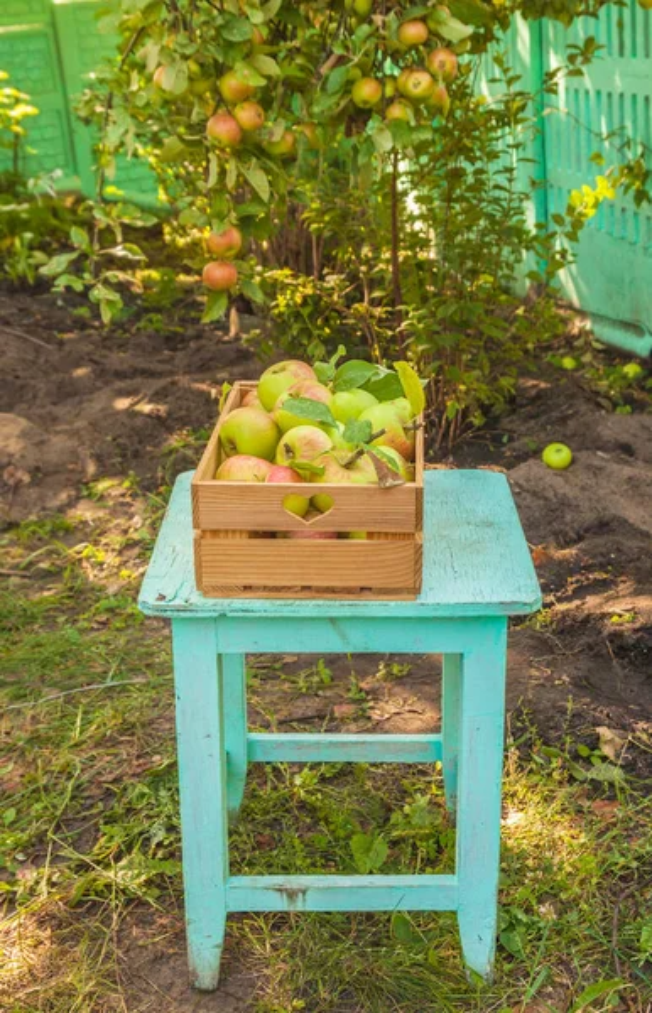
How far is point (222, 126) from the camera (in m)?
2.572
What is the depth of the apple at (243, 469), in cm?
211.5
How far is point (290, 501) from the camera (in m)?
2.076
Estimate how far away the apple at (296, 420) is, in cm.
222.9
